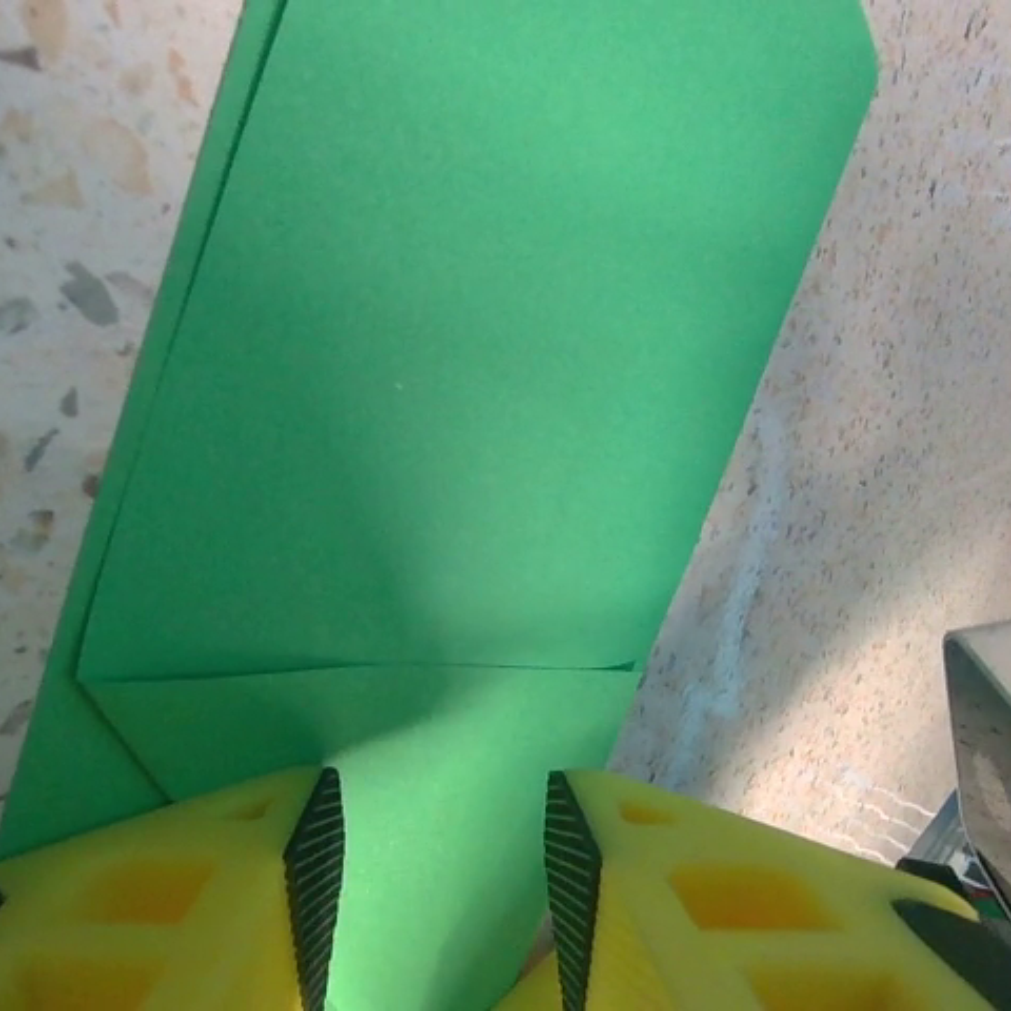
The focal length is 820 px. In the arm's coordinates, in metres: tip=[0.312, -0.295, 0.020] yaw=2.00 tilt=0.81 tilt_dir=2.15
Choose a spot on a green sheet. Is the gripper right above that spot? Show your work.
Green sheet: pixel (489, 253)
Where the gripper would land: (380, 763)
Error right in the image ~ 0.017 m
Error up in the image ~ 0.059 m
Image right, in the arm's axes = (cos(yaw), sin(yaw)) = (cos(2.00), sin(2.00)) = (-0.416, 0.909)
Image up, in the arm's axes = (-sin(yaw), cos(yaw)) = (-0.909, -0.416)
Move = error right * image right + error up * image up = 0.017 * (-0.416, 0.909) + 0.059 * (-0.909, -0.416) = (-0.061, -0.009) m
Goal = tip + move = (0.312, -0.295) + (-0.061, -0.009) = (0.251, -0.304) m
Distance to move = sqrt((-0.061)**2 + (-0.009)**2) = 0.062 m
Lined up (within 0.02 m)? 0.062 >= 0.02, so no
